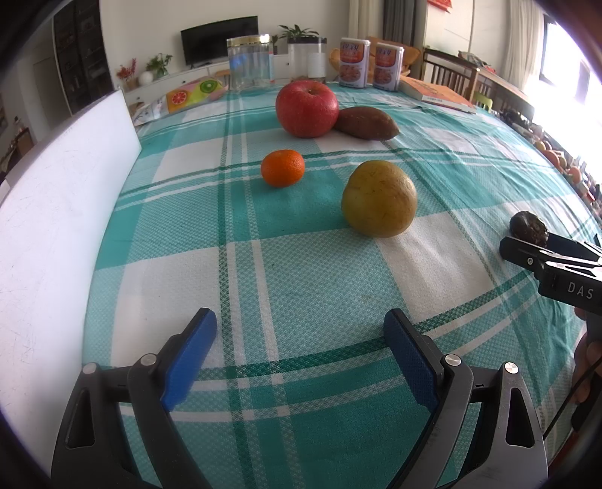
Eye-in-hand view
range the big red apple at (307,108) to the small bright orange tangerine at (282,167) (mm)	84
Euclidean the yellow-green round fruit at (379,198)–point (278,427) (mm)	125
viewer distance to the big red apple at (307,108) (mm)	195
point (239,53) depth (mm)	312
